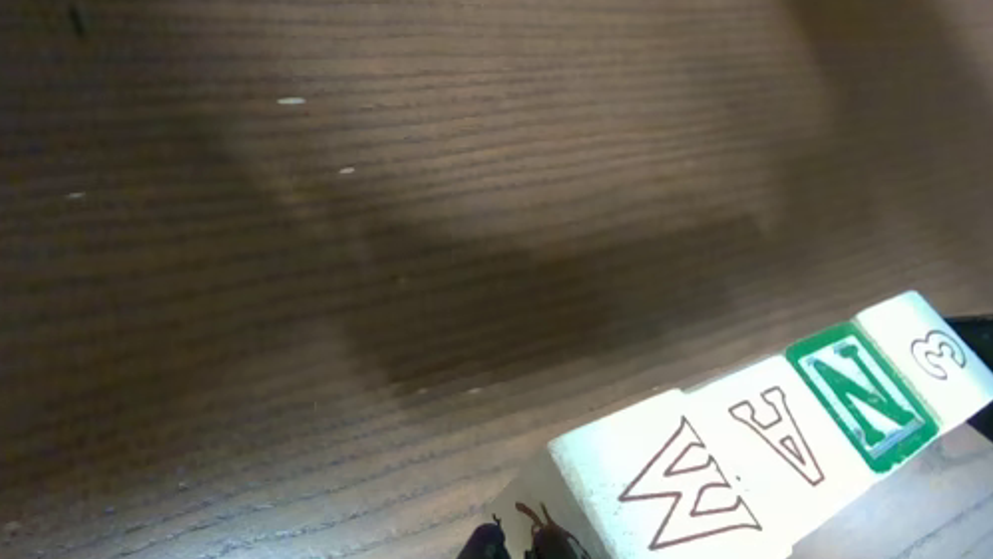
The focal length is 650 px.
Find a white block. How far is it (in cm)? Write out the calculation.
Pixel: (956, 382)
Edge pixels: (888, 301), (974, 411)
Apparent size = √((974 − 888)² + (411 − 301)²) = 140 px
Actual size ≈ 2.8 cm
Depth = focal length × actual size / apparent size = 650 × 2.8 / 140 = 13.0 cm
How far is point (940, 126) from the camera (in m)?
0.282
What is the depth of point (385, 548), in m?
0.146
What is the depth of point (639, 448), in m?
0.096
